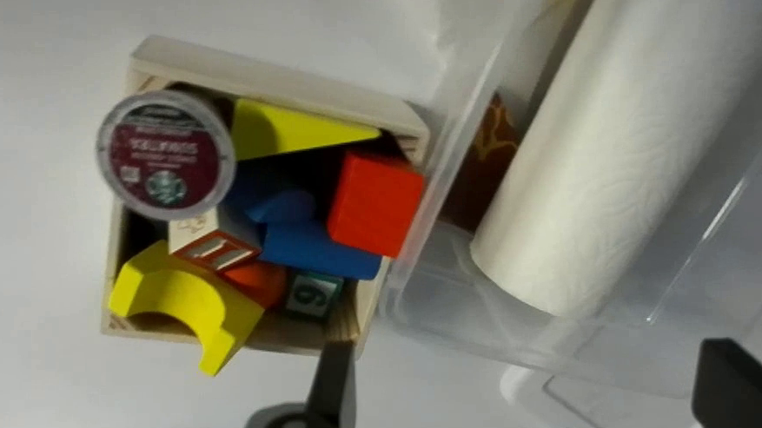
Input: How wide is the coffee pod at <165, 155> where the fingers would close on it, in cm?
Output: approx. 5.0 cm
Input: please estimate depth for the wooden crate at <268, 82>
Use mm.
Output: approx. 283 mm
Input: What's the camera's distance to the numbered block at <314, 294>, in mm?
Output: approx. 351 mm
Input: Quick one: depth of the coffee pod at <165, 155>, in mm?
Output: approx. 241 mm
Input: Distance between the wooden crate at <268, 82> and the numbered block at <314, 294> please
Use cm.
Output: approx. 11.8 cm
